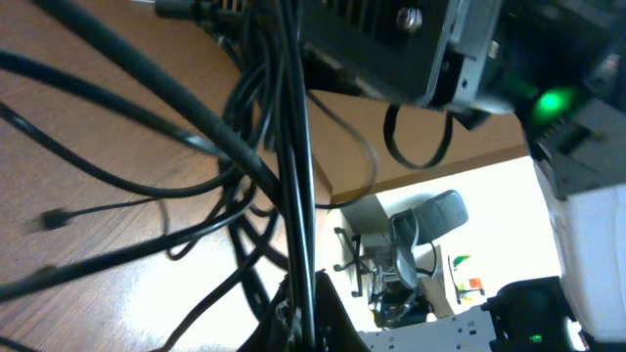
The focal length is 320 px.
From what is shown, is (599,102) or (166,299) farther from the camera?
(166,299)

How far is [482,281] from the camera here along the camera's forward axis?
8.677ft

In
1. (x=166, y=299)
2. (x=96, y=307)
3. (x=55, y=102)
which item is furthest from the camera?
(x=166, y=299)

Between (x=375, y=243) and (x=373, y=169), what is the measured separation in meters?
2.353

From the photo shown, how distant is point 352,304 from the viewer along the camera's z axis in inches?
110.02

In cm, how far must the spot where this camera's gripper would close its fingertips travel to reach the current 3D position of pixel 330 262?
261.8

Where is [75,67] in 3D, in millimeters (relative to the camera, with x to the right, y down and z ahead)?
(-293, -134, 387)

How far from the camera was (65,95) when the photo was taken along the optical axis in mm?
369

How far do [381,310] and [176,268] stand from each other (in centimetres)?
303.5

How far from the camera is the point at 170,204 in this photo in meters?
0.450

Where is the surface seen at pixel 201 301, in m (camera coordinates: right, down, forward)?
(-0.154, 0.172, 0.434)

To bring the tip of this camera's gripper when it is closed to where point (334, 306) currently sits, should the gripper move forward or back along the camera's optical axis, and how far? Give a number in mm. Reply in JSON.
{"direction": "back", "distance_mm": 25}

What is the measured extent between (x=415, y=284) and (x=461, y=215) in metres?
0.685

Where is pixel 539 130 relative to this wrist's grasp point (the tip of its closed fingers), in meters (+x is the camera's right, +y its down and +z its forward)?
(0.131, -0.060, 0.086)

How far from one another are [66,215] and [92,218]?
0.026m

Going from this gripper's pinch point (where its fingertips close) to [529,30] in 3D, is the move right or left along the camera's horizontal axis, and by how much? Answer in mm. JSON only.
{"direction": "right", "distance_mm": 116}

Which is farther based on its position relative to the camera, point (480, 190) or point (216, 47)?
point (480, 190)

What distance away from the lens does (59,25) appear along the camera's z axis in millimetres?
386

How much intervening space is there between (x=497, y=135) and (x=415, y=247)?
2.096 metres

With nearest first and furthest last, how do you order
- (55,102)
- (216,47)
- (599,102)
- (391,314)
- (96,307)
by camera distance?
(599,102) < (96,307) < (55,102) < (216,47) < (391,314)

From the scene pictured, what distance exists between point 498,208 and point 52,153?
2.699m

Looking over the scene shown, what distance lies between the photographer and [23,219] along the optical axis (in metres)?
0.302

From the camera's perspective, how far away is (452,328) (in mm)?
377

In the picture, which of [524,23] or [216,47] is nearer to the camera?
[524,23]

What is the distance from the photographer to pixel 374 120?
813 millimetres

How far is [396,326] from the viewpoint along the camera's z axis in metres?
3.004

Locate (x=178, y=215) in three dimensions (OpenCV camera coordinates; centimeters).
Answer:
(-19.5, 5.6, 45.6)
